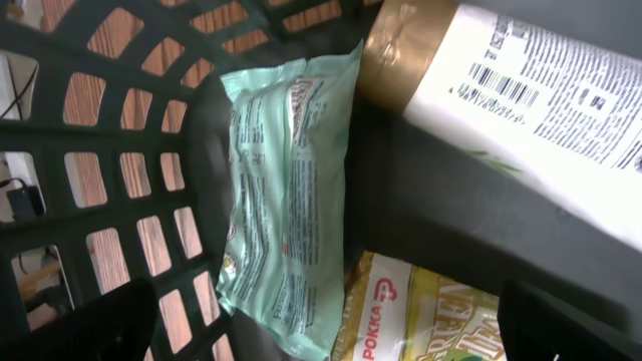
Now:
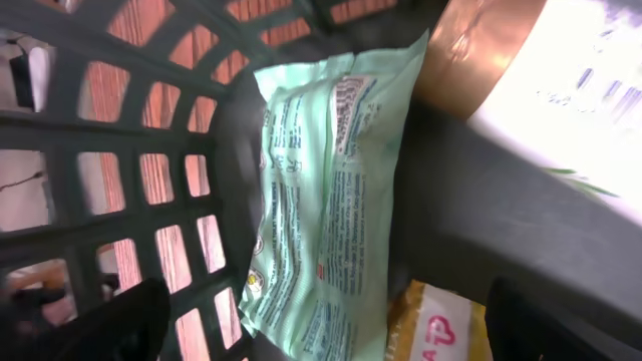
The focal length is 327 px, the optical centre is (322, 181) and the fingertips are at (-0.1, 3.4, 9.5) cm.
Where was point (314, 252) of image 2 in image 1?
[279, 233]
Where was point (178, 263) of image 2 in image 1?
[158, 249]
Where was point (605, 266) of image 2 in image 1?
[525, 231]
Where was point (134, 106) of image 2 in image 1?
[113, 111]
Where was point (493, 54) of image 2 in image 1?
[414, 60]
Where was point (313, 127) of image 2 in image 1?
[273, 124]
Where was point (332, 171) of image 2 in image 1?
[290, 161]
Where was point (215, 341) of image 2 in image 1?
[196, 321]
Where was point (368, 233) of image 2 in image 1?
[322, 212]
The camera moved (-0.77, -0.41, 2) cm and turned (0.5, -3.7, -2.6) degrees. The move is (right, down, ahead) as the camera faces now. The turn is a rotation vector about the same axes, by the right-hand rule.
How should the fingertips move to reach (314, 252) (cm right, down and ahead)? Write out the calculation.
Match in image 1: (279, 233)
Lens distortion: small
Without the rotation = (279, 233) rotated by (-0.5, 3.7, 2.6) degrees = (298, 234)
Shift in y = 234 - 252 = -18 px
Pixels from centre = 234 - 181 = 53 px
Depth = (focal length × move down - pixels from centre × move ahead) / shift = (327 × (-0.41) - 53 × 2) / (-18) = (-134.07 - 106) / (-18) = -240.07 / (-18) = 13.3 cm
Right of the camera = (x - centre x) × depth / focal length = (314 - 322) × 13.3 / 327 = -0.3 cm
Down from the camera = (y - centre y) × depth / focal length = (252 - 181) × 13.3 / 327 = 2.9 cm
Offset = (right, down, depth) - fingertips = (-0.3, 2.9, 13.3) - (-0.1, 3.4, 9.5) = (-0.2, -0.5, 3.8) cm
Between the fingers? no
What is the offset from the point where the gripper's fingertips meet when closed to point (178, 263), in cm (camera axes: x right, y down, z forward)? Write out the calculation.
Match in image 1: (158, 249)
Lens distortion: small
Without the rotation = (158, 249) rotated by (-0.5, 3.7, 2.6) degrees = (181, 243)
Shift in y = 243 - 263 = -20 px
Pixels from centre = 243 - 181 = 62 px
Depth = (focal length × move down - pixels from centre × move ahead) / shift = (327 × (-0.41) - 62 × 2) / (-20) = (-134.07 - 124) / (-20) = -258.07 / (-20) = 12.9 cm
Right of the camera = (x - centre x) × depth / focal length = (178 - 322) × 12.9 / 327 = -5.7 cm
Down from the camera = (y - centre y) × depth / focal length = (263 - 181) × 12.9 / 327 = 3.2 cm
Offset = (right, down, depth) - fingertips = (-5.7, 3.2, 12.9) - (-0.1, 3.4, 9.5) = (-5.6, -0.2, 3.4) cm
Between the fingers? no
